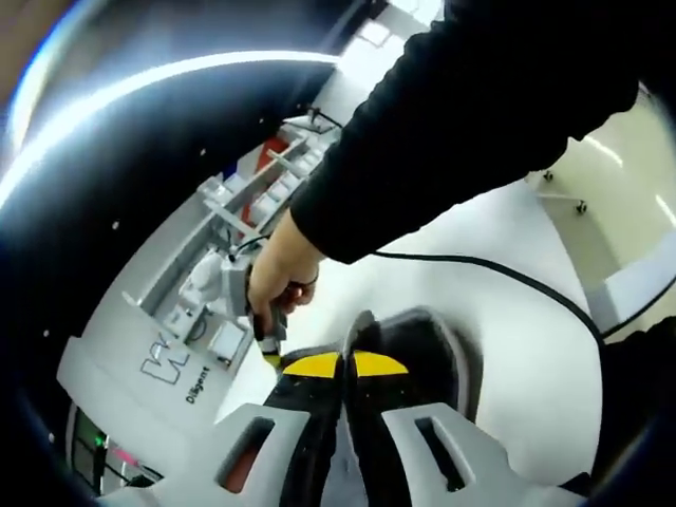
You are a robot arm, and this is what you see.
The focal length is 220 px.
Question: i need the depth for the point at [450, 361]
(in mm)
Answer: 114 mm.

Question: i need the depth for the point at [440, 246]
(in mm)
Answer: 228 mm.

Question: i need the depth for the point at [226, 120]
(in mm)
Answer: 2658 mm.

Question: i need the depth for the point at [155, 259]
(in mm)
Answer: 2183 mm.

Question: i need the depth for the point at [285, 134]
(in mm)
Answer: 4390 mm.

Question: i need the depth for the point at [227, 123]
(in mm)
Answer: 2709 mm.

